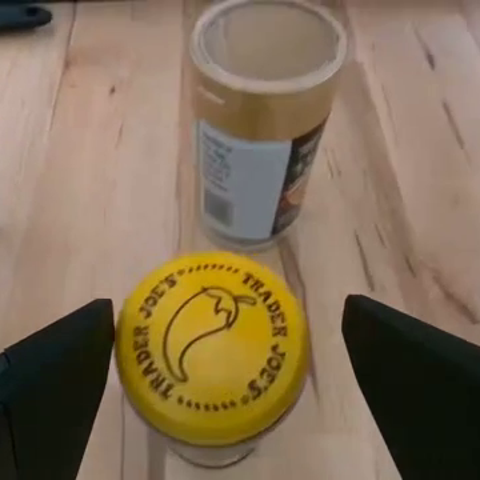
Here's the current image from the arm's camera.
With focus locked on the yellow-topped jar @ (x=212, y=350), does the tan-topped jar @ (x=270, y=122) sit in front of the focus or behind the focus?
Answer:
behind the focus
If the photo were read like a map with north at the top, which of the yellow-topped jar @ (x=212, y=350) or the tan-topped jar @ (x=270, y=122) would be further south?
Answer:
the yellow-topped jar
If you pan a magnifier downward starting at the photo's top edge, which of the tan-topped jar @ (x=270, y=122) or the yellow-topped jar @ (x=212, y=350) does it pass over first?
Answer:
the tan-topped jar
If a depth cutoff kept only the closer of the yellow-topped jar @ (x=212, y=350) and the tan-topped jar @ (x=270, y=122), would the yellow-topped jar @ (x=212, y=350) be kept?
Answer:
yes
